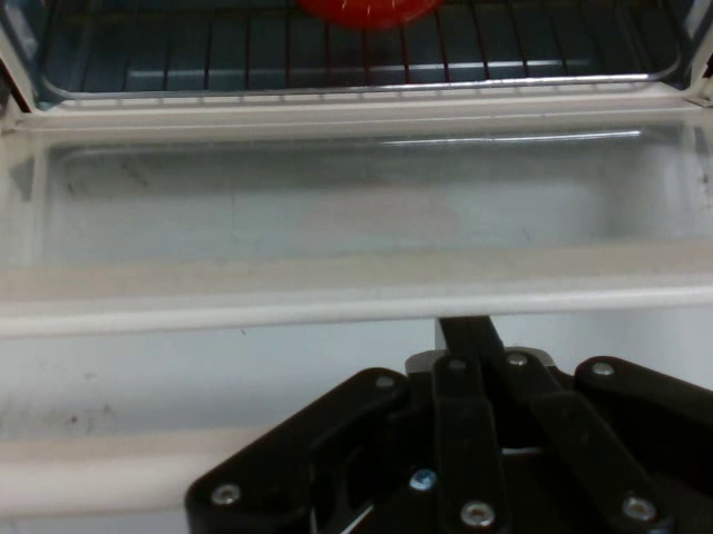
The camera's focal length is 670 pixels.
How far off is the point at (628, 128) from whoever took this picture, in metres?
0.438 m
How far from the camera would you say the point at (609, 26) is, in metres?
0.453 m
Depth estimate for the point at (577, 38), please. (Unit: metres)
0.453 m
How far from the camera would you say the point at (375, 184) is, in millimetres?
421 mm
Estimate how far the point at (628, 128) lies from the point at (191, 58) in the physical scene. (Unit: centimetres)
29.1 cm
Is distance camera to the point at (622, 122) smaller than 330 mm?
no
